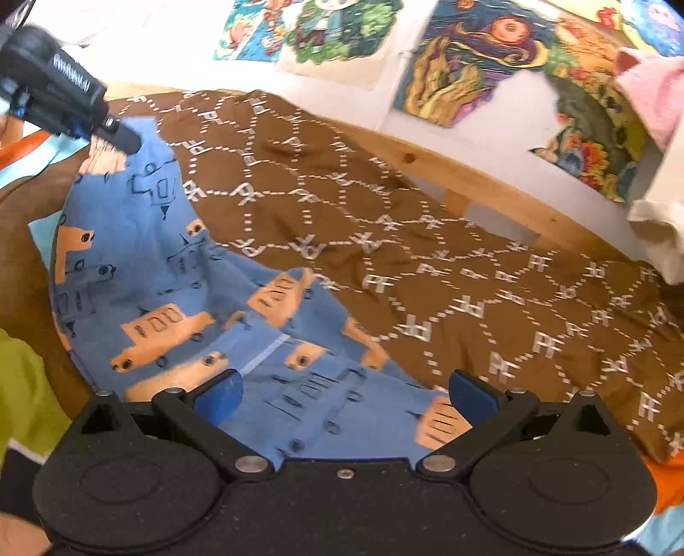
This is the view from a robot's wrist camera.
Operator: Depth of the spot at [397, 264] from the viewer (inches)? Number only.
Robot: 14.9
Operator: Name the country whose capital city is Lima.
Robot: Peru
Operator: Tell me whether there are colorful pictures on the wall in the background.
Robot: Yes, several colorful pictures are on the white wall.
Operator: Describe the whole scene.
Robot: A blue cloth printed with orange vehicles is lifted at one corner by a black gripper at the upper left, while another black gripper is open along the bottom edge. Behind the cloth is a large brown fabric with white letter-like marks and dotted lines. Colorful pictures hang on the white wall beyond a wooden rail.
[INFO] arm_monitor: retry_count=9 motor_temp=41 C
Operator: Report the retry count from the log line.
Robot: The retry count is 9.
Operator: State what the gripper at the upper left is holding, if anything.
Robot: It is holding a corner of a blue cloth with orange vehicles printed on it.
